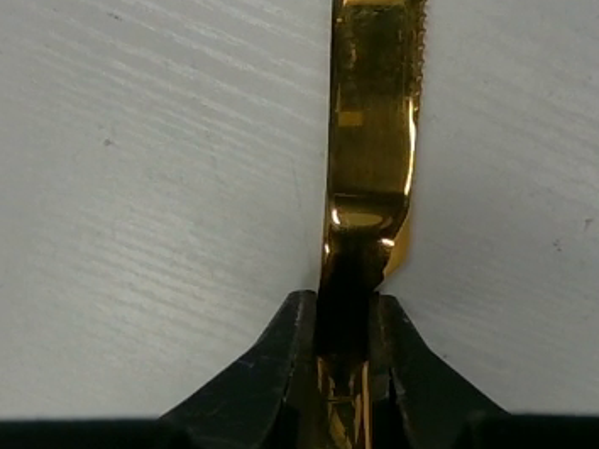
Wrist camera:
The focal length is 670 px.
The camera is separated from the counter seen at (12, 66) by 14 cm.
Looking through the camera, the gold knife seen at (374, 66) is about 13 cm away.
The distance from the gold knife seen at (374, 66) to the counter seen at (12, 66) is 8 cm.
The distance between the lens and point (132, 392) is 16 cm.
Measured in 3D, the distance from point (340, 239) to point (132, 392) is 6 cm.
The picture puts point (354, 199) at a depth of 14 cm.
